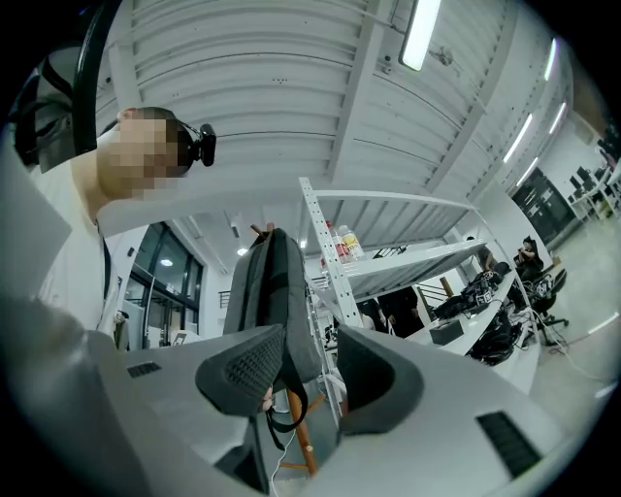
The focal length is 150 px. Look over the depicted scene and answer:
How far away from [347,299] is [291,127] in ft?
4.921

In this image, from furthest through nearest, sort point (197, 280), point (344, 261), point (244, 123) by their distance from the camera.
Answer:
point (197, 280) → point (244, 123) → point (344, 261)

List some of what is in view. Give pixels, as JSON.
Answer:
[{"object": "hanging backpack", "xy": [268, 282]}]

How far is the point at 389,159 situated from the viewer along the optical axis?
1572 millimetres

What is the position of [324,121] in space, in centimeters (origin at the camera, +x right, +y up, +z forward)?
(12.1, 121.8, 113.0)

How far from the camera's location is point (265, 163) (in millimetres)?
1359

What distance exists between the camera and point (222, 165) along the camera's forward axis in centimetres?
124.1

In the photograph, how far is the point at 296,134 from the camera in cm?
119.0

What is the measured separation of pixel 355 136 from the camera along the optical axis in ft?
4.204

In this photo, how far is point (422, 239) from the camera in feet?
4.789

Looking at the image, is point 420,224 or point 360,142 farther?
point 360,142

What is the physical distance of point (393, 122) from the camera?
45.70 inches

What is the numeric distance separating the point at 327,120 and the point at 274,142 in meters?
0.551

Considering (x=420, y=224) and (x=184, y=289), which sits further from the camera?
(x=184, y=289)

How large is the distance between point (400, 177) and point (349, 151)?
105.0 cm

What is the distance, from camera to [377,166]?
64.62 inches

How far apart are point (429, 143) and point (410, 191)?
0.865 metres

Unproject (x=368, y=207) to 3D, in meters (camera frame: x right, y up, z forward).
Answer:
(0.337, 0.257, 0.828)
